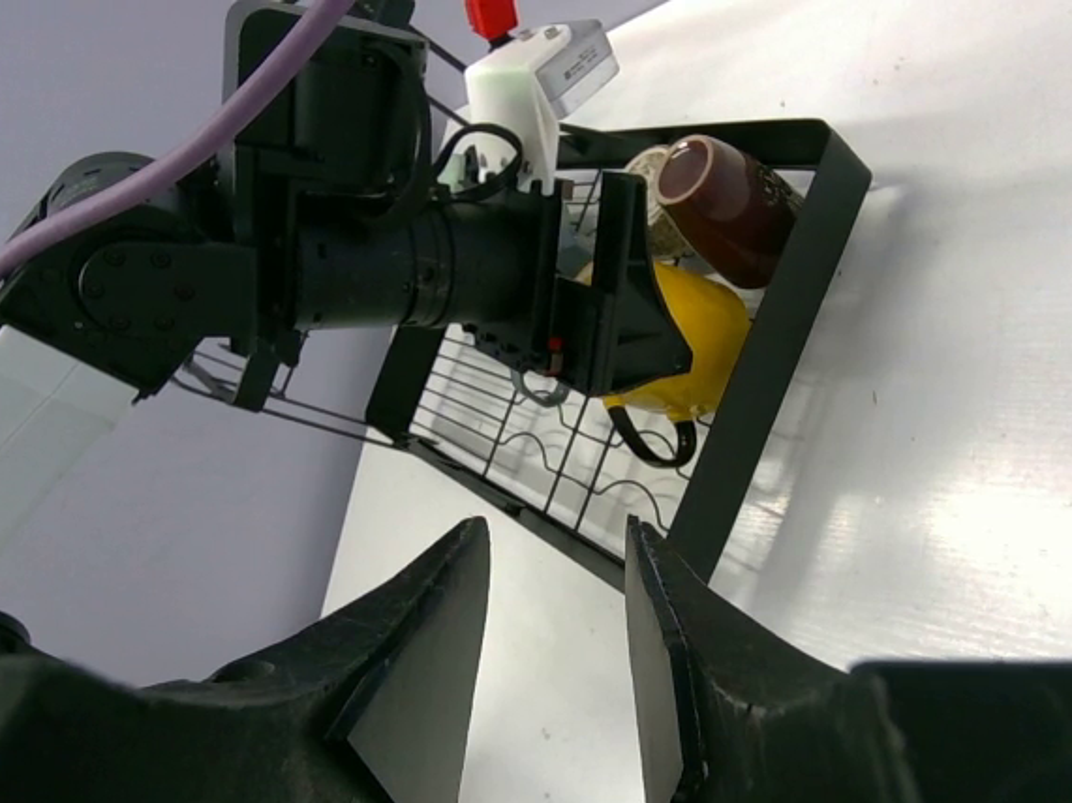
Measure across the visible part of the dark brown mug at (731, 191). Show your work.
Actual size ≈ 5.7 cm
Opposite edges: (698, 251), (751, 158)
Size in the image = √((751 - 698)² + (251 - 158)²) = 107 px
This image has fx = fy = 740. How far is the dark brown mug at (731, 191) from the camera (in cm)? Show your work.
Depth = focal length · actual size / size in the image = 740 · 5.7 / 107 = 39.4 cm
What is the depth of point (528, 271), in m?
0.331
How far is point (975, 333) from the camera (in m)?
0.381
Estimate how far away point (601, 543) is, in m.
0.525
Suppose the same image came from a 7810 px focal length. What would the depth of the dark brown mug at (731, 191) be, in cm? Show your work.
Depth = focal length · actual size / size in the image = 7810 · 5.7 / 107 = 416.0 cm
